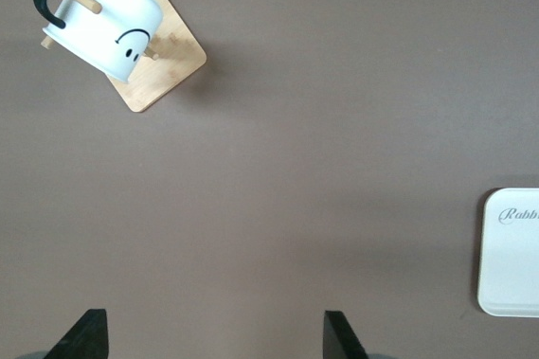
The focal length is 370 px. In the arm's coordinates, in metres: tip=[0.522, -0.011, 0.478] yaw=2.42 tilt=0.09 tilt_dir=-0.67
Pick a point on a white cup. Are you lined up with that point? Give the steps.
White cup: at (110, 40)
Spot straight below the gripper: (258, 201)
Error right in the picture: about -0.129 m
Error up in the picture: about 0.193 m
Picture right, in the arm's axes = (cos(yaw), sin(yaw)) = (cos(2.42), sin(2.42)) = (-0.751, 0.661)
Picture up, in the arm's axes = (-sin(yaw), cos(yaw)) = (-0.661, -0.751)
Move = error right * picture right + error up * picture up = -0.129 * (-0.751, 0.661) + 0.193 * (-0.661, -0.751) = (-0.031, -0.230) m
Target = tip + move = (0.522, -0.011) + (-0.031, -0.230) = (0.491, -0.241) m
Length of the move = sqrt((-0.031)^2 + (-0.230)^2) = 0.232 m
Lined up (within 0.02 m)? 0.232 >= 0.02, so no
